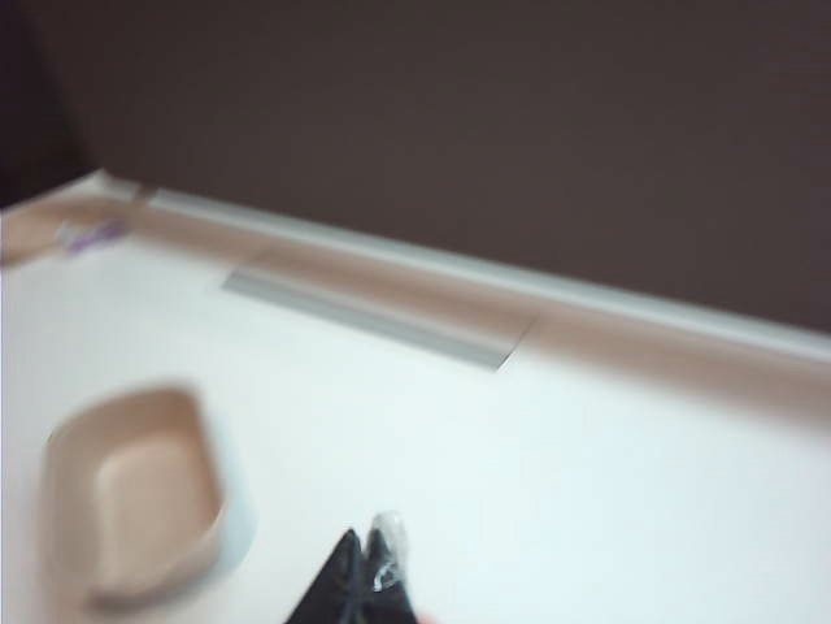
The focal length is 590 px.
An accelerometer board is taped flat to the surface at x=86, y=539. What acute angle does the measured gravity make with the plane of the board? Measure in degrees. 29
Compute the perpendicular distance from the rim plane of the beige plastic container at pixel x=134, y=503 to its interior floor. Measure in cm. 4
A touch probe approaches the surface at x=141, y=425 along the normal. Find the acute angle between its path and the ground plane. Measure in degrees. 23
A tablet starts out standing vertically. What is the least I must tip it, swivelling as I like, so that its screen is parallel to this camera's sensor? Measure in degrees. 33
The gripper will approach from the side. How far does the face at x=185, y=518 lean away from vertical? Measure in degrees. 88
